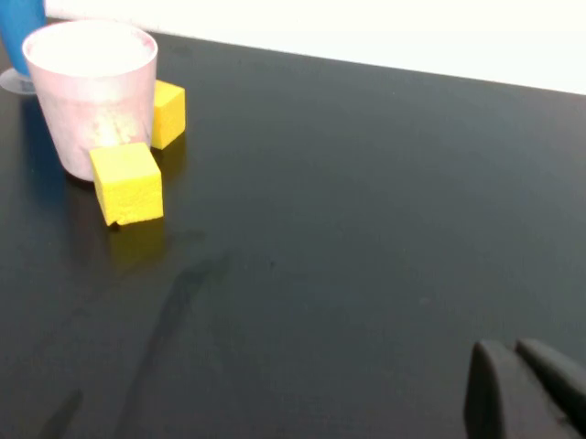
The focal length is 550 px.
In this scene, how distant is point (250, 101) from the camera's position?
49.2cm

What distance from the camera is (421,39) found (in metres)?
0.578

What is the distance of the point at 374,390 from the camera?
28.3 cm

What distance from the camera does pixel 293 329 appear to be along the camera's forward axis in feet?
0.999

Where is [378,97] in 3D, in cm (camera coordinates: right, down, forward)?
(8.8, -12.3, 52.9)

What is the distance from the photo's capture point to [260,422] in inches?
10.29

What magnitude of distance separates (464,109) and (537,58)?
0.121m

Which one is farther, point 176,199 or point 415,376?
point 176,199

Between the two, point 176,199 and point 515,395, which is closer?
point 515,395

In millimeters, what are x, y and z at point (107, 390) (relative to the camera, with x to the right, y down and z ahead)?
(-84, 78, 264)

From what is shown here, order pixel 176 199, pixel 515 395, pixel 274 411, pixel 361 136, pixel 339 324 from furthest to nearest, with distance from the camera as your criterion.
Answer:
pixel 361 136 → pixel 176 199 → pixel 339 324 → pixel 274 411 → pixel 515 395

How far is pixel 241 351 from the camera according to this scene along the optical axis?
29.0 centimetres

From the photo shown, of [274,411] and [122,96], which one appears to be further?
[122,96]

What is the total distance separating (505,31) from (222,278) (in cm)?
42.1

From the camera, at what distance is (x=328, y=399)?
275mm

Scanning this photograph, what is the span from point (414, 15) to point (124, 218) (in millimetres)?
379

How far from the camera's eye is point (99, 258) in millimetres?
326

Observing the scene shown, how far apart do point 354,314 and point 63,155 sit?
21.7 centimetres

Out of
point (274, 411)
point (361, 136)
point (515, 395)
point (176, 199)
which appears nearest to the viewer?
point (515, 395)

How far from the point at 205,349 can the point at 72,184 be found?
16.2 centimetres

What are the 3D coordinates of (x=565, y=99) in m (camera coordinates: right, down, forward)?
(0.288, -0.131, 0.575)

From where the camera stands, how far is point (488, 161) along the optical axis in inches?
18.27

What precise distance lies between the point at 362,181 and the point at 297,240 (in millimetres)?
90
